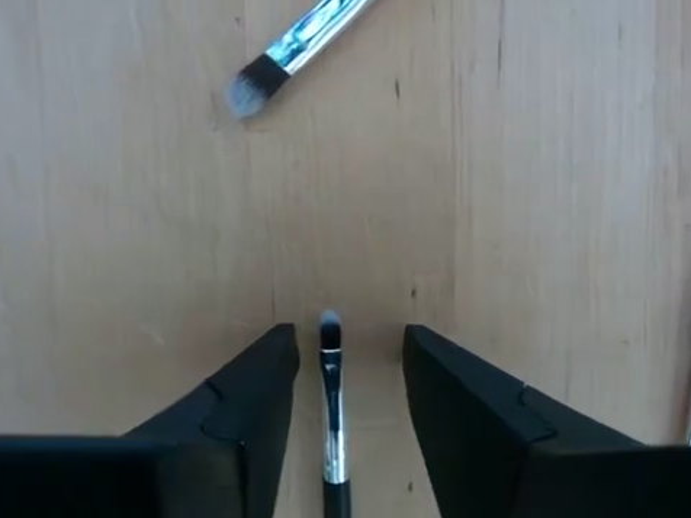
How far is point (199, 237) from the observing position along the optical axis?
86 millimetres

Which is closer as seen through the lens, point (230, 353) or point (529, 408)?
point (529, 408)

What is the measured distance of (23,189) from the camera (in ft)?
0.266

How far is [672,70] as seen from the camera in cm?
9.3

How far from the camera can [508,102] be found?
0.090 metres

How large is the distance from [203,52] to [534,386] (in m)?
0.090

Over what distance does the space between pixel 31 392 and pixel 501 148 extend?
101 millimetres

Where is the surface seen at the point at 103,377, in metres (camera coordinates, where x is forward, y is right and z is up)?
(0.086, -0.046, -0.023)

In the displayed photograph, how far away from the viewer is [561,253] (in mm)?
94

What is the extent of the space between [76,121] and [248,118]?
3.1cm

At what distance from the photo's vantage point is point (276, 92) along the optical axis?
0.085m

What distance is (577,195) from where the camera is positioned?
0.093 meters

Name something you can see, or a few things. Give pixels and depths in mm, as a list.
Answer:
- thin brush [331, 418]: 90 mm

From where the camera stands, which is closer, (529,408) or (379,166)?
(529,408)

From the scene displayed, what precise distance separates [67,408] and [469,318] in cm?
8.0

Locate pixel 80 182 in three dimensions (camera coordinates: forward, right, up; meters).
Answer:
(0.082, -0.049, 0.014)

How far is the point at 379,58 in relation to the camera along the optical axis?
87 millimetres
